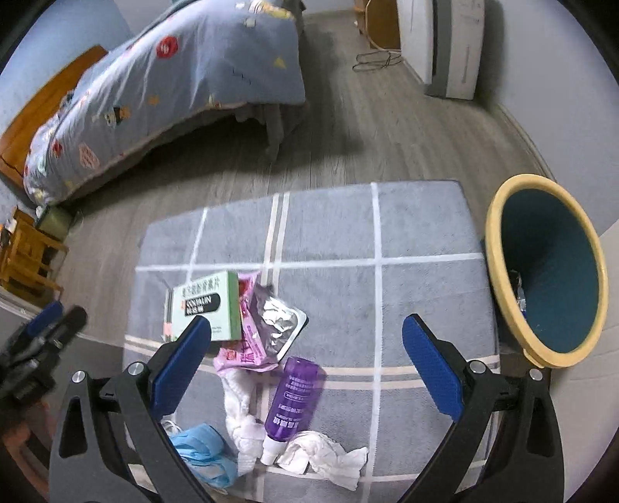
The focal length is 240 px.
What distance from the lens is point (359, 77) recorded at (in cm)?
82.8

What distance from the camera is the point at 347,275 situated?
0.837 feet

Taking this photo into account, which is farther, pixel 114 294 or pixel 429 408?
pixel 114 294

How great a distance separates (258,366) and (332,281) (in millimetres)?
119

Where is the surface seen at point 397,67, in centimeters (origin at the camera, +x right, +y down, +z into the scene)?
(44.2, -90.8, 83.6)

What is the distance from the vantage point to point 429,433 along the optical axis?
16.3 cm

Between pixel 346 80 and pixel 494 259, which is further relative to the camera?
pixel 346 80

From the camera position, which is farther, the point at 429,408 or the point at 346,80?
the point at 346,80

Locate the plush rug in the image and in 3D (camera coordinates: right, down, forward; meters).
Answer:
(418, 294), at (0.117, 0.043, 0.227)

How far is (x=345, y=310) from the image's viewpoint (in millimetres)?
241

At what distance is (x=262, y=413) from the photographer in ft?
0.697

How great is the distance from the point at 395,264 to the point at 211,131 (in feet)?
3.105

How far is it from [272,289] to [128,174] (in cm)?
117.7

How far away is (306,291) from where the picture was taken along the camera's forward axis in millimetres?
259

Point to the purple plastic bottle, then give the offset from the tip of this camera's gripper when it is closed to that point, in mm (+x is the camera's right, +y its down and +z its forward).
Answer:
(296, 402), offset (-10, 102, 59)

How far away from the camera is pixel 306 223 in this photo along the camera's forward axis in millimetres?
292

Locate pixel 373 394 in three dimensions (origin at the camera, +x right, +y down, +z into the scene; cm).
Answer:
(6.6, 14.0, 19.8)

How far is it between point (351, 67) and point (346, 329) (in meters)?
1.195

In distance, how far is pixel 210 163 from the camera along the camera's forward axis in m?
0.758
